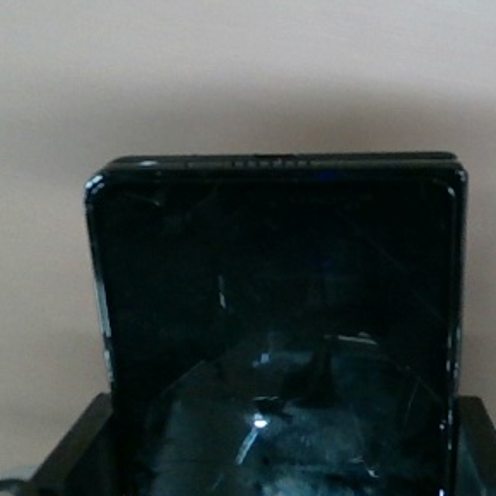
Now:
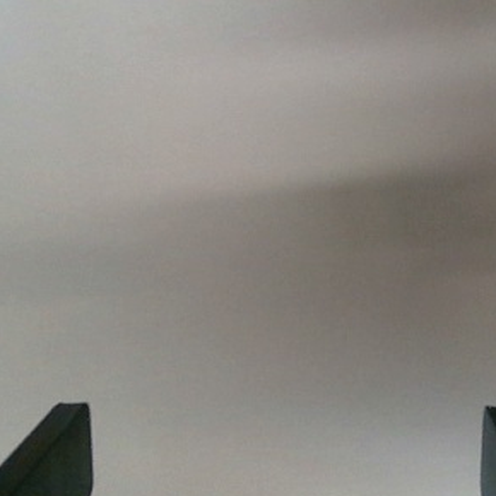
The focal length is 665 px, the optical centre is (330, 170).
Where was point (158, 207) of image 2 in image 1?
out of view
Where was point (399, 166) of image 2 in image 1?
out of view
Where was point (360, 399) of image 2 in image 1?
out of view
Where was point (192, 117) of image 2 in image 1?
out of view
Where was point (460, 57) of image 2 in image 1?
out of view
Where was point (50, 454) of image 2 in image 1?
on the gripper
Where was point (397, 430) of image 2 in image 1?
out of view
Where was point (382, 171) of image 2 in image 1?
out of view
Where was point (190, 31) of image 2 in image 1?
out of view
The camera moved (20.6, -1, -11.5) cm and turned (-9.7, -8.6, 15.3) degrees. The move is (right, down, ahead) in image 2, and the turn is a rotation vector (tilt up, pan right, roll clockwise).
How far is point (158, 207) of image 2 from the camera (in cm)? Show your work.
Same point in image 1: out of view, so can't triangulate
Depth by eye ≈ 30.7 cm
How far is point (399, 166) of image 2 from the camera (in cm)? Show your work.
Same point in image 1: out of view, so can't triangulate
Depth by eye ≈ 28.4 cm
